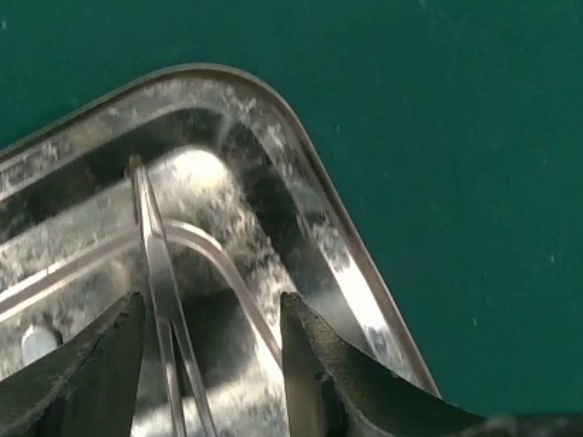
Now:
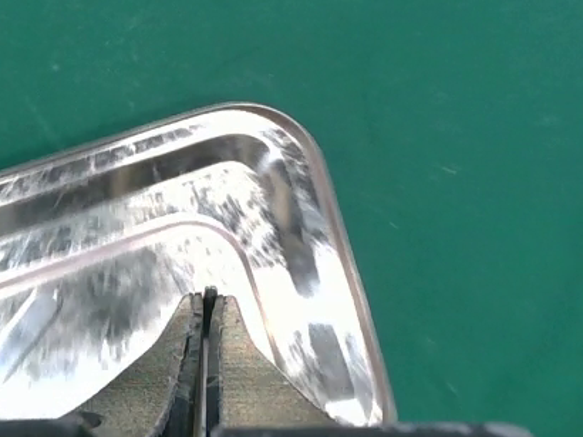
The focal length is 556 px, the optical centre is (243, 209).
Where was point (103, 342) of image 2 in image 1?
hidden
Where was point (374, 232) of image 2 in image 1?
[449, 329]
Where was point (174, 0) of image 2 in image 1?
[225, 28]
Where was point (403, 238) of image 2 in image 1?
[484, 338]
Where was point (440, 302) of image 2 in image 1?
hidden
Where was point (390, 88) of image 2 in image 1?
[486, 152]
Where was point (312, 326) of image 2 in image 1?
hidden
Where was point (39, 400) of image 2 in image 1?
out of view
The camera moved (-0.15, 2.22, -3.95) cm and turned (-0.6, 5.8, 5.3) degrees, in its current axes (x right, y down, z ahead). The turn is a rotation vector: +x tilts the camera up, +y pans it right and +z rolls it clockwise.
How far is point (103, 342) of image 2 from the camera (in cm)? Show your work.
In image 1: hidden, so can't triangulate
Depth by eye ≈ 20.1 cm
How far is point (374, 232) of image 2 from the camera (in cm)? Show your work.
In image 1: (449, 329)
Lens distortion: small
With the camera's turn undone = (449, 329) rotated by (0.6, -5.8, -5.3) degrees = (396, 303)
Shift in y = 303 − 232 = 71 px
Pixels from centre = 303 − 209 = 94 px
Depth = (focal length × move down − pixels from centre × move ahead) ÷ shift = (556 × 2.22 − 94 × (-3.95)) ÷ 71 = (1234.32 − (-371.3)) ÷ 71 = 1605.62 ÷ 71 = 22.6 cm
